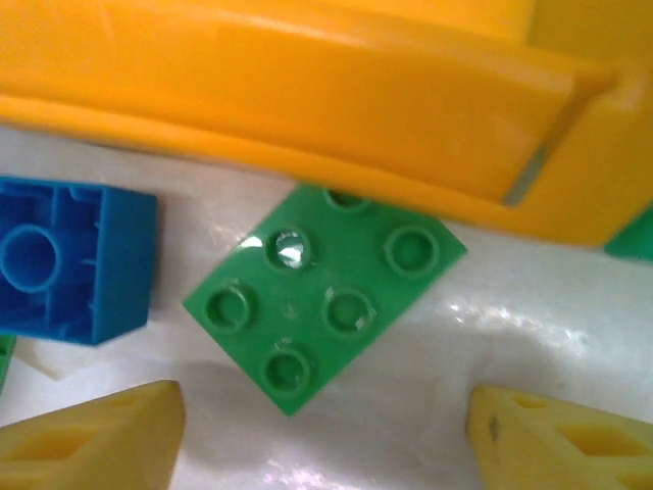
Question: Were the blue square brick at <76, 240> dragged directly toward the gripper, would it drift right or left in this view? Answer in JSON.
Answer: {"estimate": "right"}

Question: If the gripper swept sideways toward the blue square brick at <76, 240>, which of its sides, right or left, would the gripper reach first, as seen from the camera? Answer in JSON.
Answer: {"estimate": "right"}

